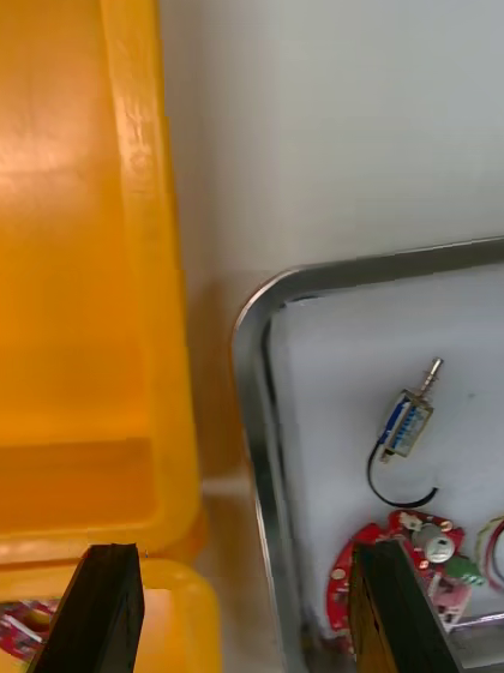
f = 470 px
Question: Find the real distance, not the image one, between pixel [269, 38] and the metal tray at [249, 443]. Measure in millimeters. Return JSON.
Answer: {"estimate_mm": 184}

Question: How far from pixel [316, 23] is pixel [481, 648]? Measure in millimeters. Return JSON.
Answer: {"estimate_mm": 353}

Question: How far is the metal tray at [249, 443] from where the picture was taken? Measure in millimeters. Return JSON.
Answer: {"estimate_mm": 225}

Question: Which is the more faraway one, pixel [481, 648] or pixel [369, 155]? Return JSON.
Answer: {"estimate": "pixel [481, 648]"}

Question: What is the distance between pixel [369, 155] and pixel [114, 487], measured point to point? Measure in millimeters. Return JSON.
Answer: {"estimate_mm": 195}

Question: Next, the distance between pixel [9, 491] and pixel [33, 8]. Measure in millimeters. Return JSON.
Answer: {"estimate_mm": 213}

